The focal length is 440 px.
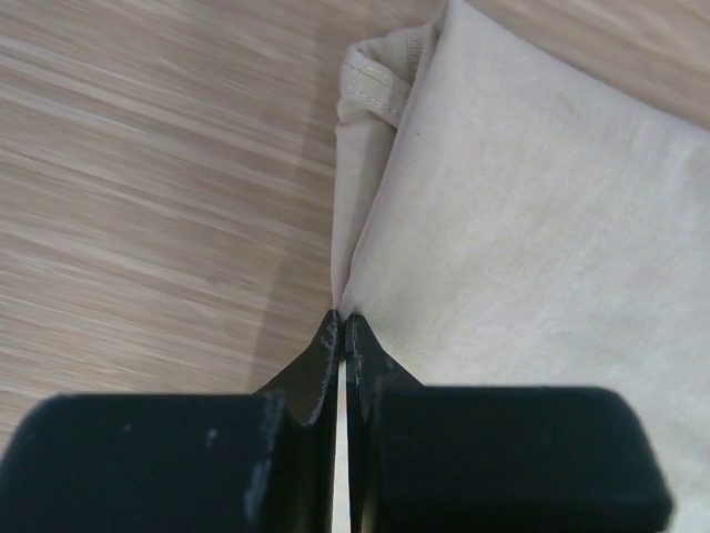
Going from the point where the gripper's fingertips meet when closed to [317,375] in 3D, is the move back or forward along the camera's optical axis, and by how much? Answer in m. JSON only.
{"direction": "back", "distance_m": 0.058}

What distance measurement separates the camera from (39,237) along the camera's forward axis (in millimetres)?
172

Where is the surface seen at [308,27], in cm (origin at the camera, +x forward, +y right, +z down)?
(15.2, -1.7, -8.5)

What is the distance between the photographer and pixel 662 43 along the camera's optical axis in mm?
158

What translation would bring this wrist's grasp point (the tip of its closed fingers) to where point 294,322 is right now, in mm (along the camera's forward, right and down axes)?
(40, -23, 5)

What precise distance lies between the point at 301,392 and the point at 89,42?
5.88 inches

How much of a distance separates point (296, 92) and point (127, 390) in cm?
15.0

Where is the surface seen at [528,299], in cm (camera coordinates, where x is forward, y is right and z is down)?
(18.4, 7.3, 1.3)

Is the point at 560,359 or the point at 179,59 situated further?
the point at 560,359

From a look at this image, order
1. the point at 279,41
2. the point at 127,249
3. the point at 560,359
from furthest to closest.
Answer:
the point at 560,359 → the point at 127,249 → the point at 279,41

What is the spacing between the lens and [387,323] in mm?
167

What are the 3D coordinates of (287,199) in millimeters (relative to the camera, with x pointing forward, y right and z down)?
(172, -27, -27)

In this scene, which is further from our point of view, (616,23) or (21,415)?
(21,415)

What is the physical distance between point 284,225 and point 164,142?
54 mm

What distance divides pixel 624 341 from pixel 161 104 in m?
0.22

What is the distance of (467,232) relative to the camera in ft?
0.56

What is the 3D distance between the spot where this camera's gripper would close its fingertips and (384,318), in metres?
0.02

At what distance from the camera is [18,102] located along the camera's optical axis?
0.16 meters

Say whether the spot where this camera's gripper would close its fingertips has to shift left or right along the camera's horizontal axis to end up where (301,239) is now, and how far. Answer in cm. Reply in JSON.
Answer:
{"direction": "left", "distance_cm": 1.9}

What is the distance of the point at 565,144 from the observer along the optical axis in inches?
6.54

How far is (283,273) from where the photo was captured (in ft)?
0.60

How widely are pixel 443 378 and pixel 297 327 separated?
0.07 metres

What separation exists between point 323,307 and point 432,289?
1.86 inches

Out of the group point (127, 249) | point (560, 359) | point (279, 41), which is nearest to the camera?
point (279, 41)

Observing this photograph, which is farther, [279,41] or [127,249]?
[127,249]

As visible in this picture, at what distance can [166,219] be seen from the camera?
0.17 m

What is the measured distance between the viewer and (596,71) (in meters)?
0.16
